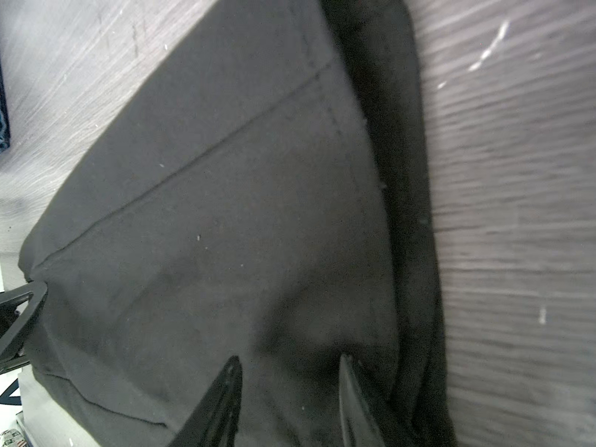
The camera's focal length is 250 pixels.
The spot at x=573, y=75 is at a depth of 0.060 m.
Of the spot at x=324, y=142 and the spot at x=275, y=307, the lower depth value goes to the spot at x=324, y=142.
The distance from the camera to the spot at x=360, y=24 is 0.076 m.
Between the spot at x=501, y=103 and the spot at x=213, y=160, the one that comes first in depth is the spot at x=501, y=103.
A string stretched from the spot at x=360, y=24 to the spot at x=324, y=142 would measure 0.034 m.
